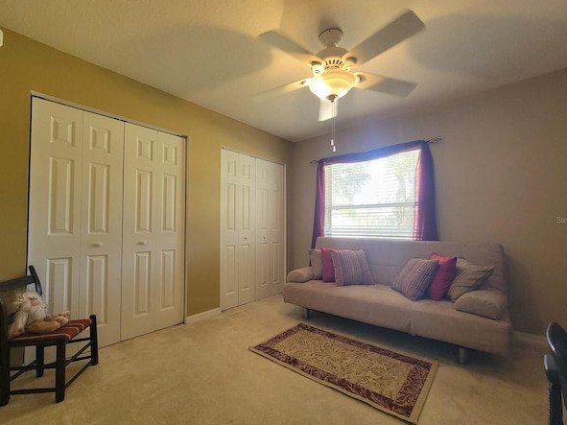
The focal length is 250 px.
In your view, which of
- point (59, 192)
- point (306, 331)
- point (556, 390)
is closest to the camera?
point (556, 390)

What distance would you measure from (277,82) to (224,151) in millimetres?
1198

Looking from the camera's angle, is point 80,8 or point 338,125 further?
point 338,125

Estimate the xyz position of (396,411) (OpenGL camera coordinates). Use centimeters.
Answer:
(69, -121, -147)

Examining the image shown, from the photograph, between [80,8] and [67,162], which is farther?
[67,162]

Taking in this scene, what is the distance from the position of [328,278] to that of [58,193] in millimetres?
2739

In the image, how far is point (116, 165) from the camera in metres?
2.41

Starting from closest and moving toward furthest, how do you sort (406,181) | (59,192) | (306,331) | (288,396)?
(288,396)
(59,192)
(306,331)
(406,181)

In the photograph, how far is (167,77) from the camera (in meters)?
2.48

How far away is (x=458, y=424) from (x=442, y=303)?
3.35 ft

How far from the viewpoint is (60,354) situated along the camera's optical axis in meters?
1.58

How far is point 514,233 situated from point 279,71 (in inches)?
112

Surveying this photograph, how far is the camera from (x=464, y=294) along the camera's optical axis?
2.13 metres

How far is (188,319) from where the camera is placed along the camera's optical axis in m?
2.85

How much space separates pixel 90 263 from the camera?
2234 mm

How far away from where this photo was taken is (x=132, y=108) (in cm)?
251

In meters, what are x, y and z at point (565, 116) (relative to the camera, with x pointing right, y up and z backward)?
(2.63, 0.89, -2.32)

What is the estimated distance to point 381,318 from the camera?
2.31 metres

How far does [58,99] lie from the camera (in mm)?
2092

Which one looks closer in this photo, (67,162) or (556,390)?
(556,390)

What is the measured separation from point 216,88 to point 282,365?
273 centimetres

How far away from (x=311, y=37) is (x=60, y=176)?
231 centimetres

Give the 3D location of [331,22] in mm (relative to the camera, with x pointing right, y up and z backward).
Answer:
(338, 1325, -1779)
